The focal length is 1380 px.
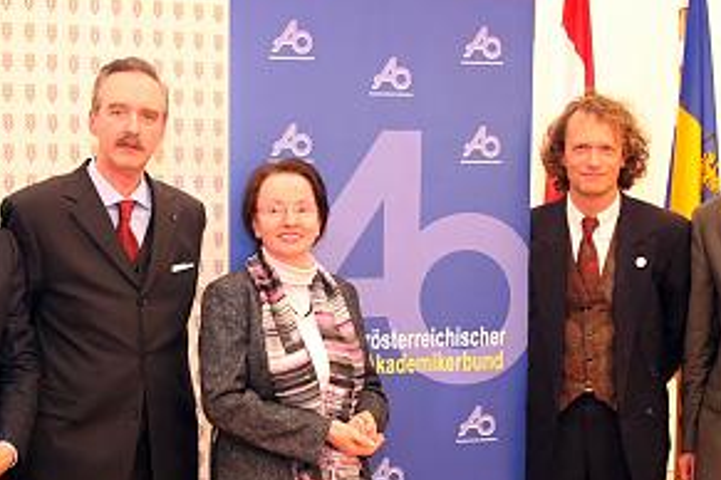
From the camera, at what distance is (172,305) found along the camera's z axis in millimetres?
3205

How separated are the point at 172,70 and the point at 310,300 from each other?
1.06 m

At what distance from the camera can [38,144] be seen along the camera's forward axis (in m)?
3.81

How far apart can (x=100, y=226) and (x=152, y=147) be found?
0.23 m

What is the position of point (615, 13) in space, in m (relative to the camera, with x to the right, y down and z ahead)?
(1.08, -0.95, 5.93)

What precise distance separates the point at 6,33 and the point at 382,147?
107cm

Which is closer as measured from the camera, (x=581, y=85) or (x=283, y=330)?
(x=283, y=330)

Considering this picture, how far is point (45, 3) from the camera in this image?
3789 mm

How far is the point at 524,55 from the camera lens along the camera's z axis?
12.1 ft

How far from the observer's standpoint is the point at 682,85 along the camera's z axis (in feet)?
17.4

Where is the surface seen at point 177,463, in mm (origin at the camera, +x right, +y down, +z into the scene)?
(-434, 531, 3227)

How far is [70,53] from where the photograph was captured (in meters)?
3.83

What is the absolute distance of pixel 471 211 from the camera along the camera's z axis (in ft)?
12.0

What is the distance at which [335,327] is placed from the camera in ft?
10.7

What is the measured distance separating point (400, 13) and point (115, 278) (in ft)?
3.41

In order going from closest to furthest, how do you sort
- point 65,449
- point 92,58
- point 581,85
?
1. point 65,449
2. point 92,58
3. point 581,85

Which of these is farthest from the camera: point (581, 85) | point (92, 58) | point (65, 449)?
point (581, 85)

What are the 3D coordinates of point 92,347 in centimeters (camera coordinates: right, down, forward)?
(-61, 24, 310)

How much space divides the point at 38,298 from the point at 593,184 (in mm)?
1443

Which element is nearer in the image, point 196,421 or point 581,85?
point 196,421

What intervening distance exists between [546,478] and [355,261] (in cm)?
78

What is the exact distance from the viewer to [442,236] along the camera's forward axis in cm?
363
